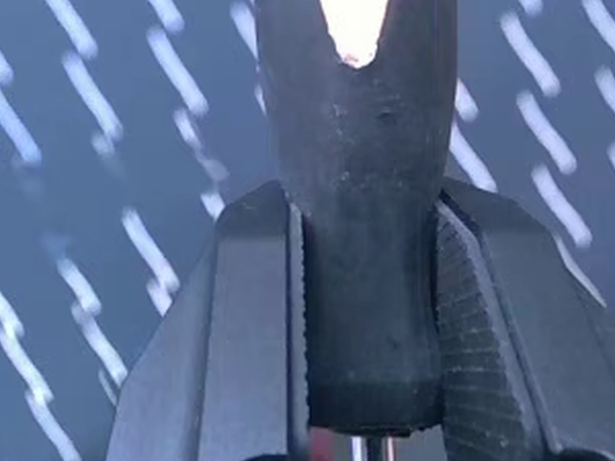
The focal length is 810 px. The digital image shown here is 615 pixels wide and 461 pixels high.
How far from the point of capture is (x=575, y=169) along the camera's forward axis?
190 millimetres

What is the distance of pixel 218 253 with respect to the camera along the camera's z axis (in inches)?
3.08

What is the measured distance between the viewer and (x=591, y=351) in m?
0.069

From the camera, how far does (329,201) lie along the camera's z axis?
86 mm

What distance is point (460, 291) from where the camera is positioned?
0.265 feet

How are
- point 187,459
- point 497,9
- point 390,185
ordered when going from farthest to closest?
point 497,9 > point 390,185 > point 187,459

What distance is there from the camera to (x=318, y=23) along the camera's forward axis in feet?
0.272

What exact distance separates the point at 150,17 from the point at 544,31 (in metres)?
0.088

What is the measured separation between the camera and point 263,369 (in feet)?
0.219

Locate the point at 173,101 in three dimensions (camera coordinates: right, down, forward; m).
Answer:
(-0.028, -0.027, 0.169)

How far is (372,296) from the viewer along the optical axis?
0.281 ft

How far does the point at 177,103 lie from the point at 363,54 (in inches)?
3.71

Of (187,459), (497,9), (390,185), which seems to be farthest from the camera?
(497,9)

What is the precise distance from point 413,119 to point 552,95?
4.38 inches

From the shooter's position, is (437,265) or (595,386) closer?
(595,386)

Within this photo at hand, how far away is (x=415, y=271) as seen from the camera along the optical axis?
3.41 inches

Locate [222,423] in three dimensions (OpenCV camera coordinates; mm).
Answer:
(-6, 15, 63)

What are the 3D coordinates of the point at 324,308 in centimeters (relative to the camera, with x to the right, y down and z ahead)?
(0.2, 0.8, 8.7)

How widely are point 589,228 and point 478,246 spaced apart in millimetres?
127

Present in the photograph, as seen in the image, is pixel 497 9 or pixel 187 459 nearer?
pixel 187 459

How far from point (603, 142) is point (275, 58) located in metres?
0.124

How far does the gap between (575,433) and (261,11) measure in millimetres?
54
